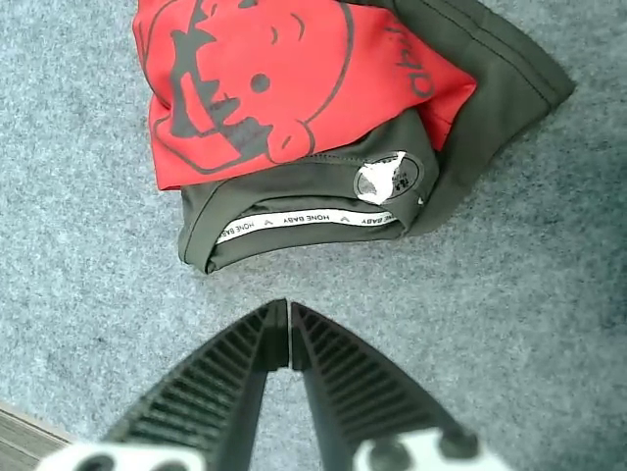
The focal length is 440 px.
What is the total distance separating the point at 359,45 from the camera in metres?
0.20

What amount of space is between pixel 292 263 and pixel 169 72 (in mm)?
131

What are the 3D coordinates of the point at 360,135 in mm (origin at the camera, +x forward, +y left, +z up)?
(214, -23, 49)

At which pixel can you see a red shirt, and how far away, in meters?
(285, 79), 0.216 meters

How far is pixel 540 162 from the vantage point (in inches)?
9.83

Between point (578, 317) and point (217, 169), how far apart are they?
8.53 inches

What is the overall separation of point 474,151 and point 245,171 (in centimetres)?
12.6

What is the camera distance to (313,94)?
0.21m

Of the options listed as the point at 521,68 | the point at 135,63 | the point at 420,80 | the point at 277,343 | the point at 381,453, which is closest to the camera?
the point at 381,453

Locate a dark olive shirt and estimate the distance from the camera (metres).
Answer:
(323, 201), 0.241 metres

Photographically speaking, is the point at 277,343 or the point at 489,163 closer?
the point at 277,343

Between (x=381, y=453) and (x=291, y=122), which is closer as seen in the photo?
(x=381, y=453)

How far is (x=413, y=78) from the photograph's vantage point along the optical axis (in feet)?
0.68

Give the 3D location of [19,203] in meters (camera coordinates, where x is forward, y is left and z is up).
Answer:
(0.327, 0.215, 0.024)

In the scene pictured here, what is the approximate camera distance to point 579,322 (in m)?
0.25

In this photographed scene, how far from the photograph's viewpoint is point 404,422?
0.09 metres

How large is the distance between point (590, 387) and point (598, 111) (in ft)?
0.50

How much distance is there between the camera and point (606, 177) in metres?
0.24

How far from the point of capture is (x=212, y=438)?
0.271 ft
